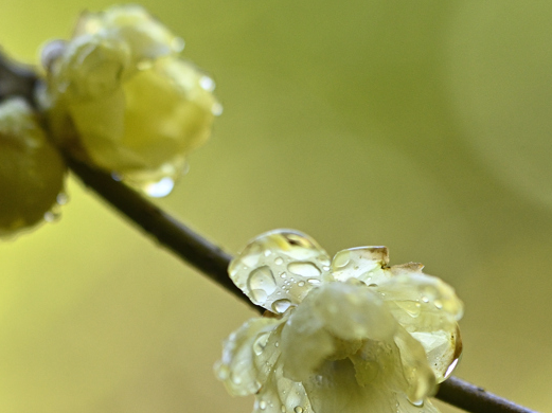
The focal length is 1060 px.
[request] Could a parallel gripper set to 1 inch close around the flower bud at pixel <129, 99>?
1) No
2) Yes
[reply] 2
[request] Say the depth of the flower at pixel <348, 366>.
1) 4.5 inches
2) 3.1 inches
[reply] 2
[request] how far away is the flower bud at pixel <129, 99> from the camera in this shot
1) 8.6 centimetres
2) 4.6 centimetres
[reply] 1
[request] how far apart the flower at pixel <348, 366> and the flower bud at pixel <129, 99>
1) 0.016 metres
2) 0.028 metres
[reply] 2
